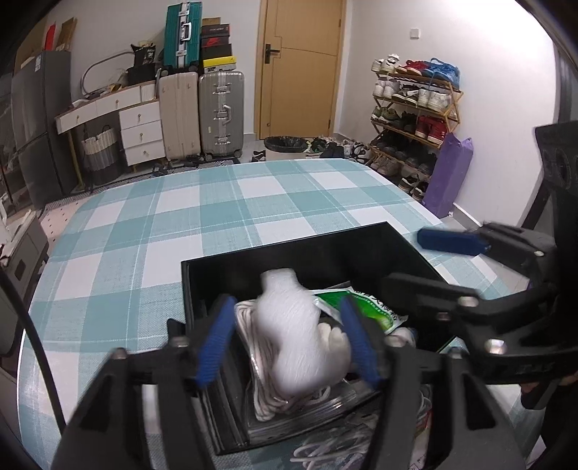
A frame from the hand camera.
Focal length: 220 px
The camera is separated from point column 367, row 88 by 6 ft.
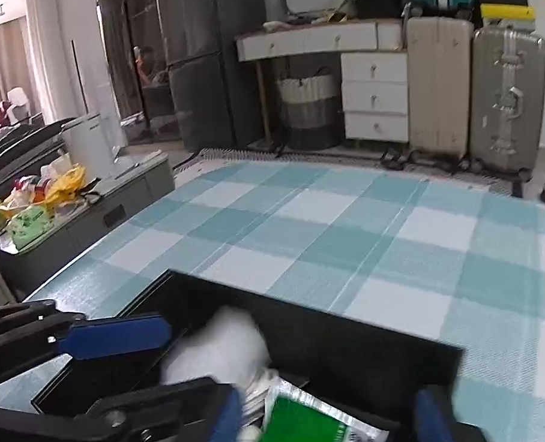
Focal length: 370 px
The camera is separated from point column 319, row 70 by 7 ft.
